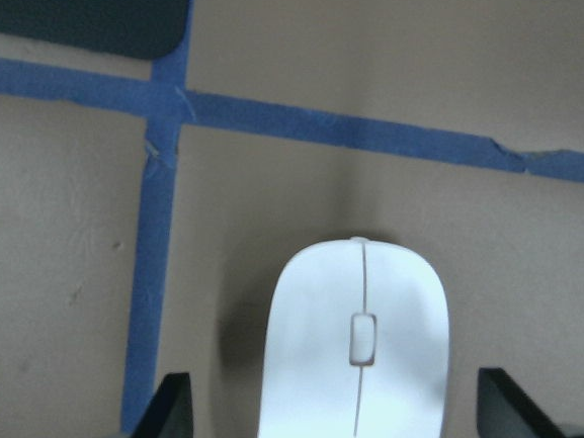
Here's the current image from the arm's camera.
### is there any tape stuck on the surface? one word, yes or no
yes

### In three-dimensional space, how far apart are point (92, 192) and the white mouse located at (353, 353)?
92 mm

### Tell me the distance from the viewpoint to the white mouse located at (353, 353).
140 mm

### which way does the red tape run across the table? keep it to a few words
the tape is blue, not red

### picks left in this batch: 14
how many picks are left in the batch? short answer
14 picks

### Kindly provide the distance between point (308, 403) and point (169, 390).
41 mm

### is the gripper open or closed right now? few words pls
open

